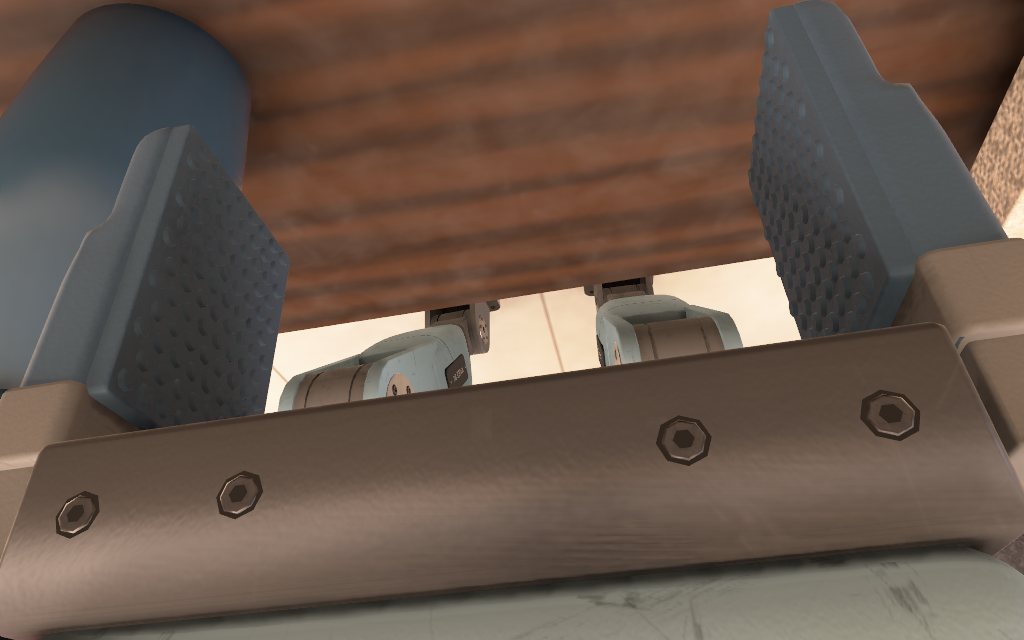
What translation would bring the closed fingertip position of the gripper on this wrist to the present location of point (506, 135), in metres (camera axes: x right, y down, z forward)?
(0.000, -0.089, 0.323)

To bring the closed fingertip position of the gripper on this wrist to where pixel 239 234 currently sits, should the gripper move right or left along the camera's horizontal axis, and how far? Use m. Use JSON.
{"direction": "left", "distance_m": 0.046}

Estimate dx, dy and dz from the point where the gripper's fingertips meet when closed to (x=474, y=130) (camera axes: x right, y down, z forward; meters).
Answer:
(-0.020, -0.091, 0.319)

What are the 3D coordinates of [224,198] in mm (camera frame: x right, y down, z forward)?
(-51, -22, 124)

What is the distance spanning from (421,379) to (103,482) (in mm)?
766

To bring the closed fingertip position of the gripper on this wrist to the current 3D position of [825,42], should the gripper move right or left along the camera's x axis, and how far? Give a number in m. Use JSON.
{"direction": "right", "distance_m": 0.048}

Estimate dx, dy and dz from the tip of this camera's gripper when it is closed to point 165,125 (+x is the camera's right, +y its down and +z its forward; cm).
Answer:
(-15.8, -6.0, 19.8)

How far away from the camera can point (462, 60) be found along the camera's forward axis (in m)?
0.404

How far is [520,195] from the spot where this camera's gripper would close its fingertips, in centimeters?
37.3

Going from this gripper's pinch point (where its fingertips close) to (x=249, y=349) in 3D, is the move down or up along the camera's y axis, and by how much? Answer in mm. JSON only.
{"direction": "down", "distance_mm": 36}

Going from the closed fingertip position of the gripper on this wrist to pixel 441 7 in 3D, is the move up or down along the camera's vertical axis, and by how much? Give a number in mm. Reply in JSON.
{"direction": "up", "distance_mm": 139}

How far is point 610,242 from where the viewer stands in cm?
54.3

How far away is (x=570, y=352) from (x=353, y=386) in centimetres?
81.8

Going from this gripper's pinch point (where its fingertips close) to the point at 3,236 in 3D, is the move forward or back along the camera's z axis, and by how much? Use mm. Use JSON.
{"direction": "forward", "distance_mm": 147}

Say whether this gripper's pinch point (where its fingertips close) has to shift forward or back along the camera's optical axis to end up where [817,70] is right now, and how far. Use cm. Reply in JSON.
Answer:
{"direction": "back", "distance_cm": 3.1}

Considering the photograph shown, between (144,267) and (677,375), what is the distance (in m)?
0.078

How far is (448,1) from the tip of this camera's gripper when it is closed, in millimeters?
285

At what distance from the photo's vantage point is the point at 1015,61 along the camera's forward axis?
16.60 inches

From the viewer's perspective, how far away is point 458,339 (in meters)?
0.998

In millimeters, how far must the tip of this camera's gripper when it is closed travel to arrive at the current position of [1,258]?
242
